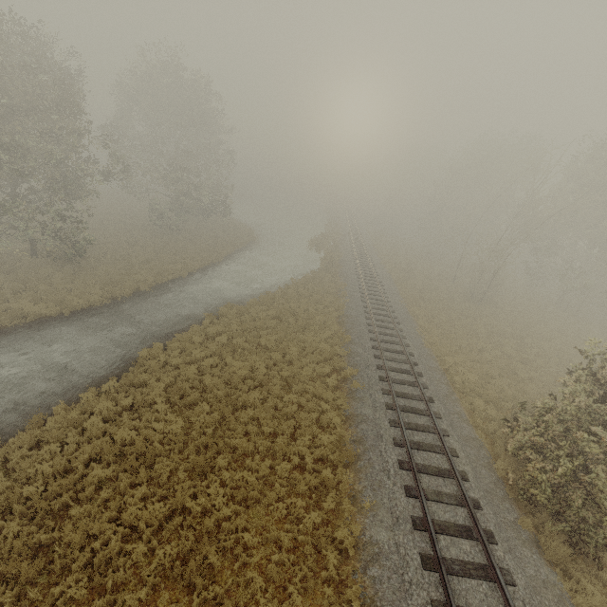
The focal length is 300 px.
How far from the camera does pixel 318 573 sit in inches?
325

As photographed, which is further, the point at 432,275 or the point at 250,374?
the point at 432,275

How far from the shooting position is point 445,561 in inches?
326

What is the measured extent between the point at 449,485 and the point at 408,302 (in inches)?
717

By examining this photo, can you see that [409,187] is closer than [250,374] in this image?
No

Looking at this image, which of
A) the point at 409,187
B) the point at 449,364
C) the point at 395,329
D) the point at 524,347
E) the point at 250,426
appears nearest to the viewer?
the point at 250,426

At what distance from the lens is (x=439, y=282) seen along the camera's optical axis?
1342 inches

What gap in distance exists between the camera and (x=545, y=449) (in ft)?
36.1

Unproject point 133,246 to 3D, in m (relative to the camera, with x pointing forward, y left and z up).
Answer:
(28.44, 15.95, 5.38)

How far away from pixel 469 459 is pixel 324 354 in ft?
27.1

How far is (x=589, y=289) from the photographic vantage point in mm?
29750

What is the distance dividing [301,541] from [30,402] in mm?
11486

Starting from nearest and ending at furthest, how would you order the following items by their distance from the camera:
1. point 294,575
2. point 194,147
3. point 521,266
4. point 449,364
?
point 294,575, point 449,364, point 194,147, point 521,266

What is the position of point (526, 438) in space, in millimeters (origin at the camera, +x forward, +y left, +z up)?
(12180, -8963, -5424)

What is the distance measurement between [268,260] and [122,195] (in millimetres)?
34616

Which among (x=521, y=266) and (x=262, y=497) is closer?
(x=262, y=497)

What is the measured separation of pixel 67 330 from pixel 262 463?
44.1ft

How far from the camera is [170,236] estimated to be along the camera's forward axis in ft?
112

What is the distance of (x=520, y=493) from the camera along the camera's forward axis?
10414mm

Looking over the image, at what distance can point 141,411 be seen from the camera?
1186 centimetres

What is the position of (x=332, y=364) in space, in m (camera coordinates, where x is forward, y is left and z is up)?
(16.59, -1.58, -3.34)

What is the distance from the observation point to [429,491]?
33.2 ft

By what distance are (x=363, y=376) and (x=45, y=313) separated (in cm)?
1799
